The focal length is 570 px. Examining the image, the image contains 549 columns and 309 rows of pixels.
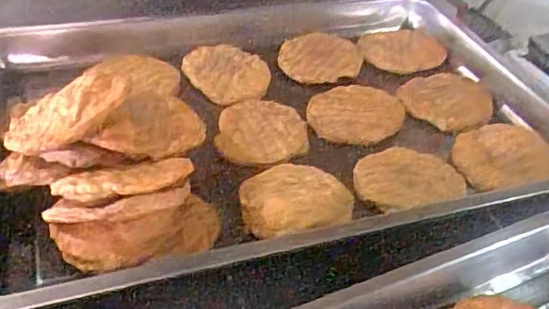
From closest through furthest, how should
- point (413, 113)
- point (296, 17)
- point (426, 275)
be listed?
point (426, 275), point (413, 113), point (296, 17)

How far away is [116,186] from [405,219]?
9.19 inches

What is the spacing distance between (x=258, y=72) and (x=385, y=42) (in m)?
0.20

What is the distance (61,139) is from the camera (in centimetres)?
44.1

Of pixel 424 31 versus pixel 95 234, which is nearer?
pixel 95 234

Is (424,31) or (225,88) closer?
(225,88)

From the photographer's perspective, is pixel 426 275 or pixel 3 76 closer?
pixel 426 275

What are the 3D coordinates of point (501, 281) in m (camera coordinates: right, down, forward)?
(0.185, 0.104, 0.468)

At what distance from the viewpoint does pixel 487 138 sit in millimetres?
590

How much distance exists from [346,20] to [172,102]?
13.26 inches

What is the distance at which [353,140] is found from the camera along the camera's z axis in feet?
1.99

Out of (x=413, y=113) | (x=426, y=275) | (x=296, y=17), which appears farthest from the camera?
(x=296, y=17)

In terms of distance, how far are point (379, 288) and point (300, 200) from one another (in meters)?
0.11

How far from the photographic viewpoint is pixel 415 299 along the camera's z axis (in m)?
0.44

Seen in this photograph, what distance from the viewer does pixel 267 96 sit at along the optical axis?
0.65 metres

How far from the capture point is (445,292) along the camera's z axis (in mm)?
445

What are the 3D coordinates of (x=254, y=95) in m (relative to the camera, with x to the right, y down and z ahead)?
(-0.023, -0.067, 0.648)

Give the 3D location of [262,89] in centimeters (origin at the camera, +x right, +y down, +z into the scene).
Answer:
(-1.4, -7.5, 65.6)

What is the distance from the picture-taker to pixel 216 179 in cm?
55.1

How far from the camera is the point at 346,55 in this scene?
72.2 cm

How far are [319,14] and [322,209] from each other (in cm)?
35.8

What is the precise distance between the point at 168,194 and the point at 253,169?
0.15 meters

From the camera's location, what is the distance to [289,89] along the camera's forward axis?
0.66m
